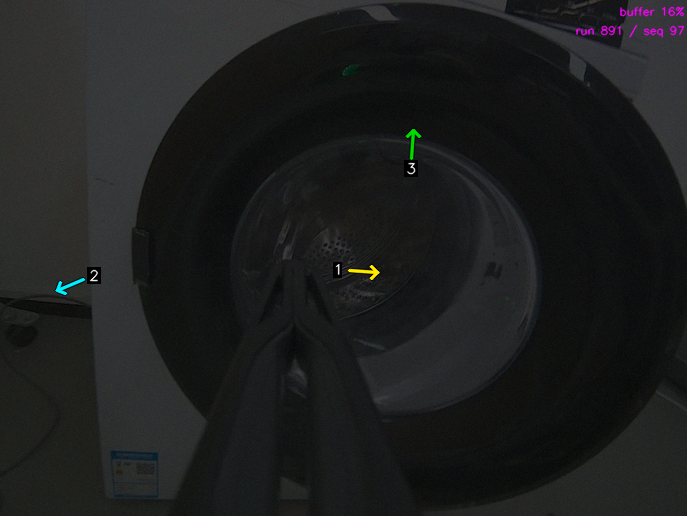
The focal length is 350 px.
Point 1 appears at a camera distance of 506 mm.
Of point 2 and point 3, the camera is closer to point 3.
